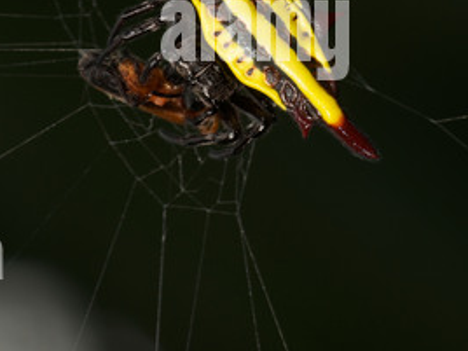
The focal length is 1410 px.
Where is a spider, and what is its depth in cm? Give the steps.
Pixel: (233, 53)
Endpoints: (145, 0), (376, 154)
Span in the image = sqrt((376 - 145)^2 + (154 - 0)^2) = 278 px
Actual span: about 1.1 cm
Distance = focal length * actual span / span in the image = 1410 * 1.1 / 278 = 5.6 cm
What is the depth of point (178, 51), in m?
0.058
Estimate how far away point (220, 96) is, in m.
0.058
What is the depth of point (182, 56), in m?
0.058
